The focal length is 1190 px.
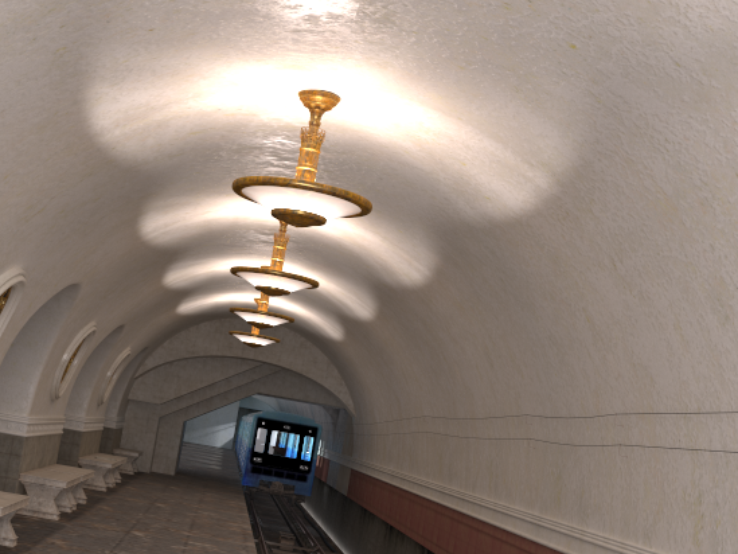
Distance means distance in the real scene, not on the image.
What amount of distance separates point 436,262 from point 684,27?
7012mm

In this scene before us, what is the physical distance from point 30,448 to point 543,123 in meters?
9.87

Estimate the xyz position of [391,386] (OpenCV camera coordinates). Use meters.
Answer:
(0.39, 1.90, 20.66)

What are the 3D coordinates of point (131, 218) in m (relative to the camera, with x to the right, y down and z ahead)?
(-2.43, -0.60, 12.06)

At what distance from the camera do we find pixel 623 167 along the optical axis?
23.4ft

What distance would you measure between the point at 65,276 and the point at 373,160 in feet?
13.4

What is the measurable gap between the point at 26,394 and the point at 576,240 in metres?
8.45

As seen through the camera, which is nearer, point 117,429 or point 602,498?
point 602,498

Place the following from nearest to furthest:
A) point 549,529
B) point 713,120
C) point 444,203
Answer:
point 713,120, point 444,203, point 549,529

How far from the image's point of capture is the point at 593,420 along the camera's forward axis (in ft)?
32.6

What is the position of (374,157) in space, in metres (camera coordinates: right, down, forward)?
(0.04, -0.98, 10.02)

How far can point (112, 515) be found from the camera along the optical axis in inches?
646

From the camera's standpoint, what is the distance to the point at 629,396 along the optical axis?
8.98 m

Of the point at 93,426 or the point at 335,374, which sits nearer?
the point at 93,426

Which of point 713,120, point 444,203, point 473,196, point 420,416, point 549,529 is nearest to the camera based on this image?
point 713,120

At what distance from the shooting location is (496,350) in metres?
12.5

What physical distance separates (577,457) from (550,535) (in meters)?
1.00

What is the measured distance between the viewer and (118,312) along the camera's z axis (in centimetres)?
1771

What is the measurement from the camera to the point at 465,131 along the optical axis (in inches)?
329

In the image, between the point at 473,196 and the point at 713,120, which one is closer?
the point at 713,120

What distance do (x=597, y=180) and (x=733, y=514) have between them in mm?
2170

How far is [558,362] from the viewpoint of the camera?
10520 mm

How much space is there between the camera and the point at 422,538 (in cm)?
1741
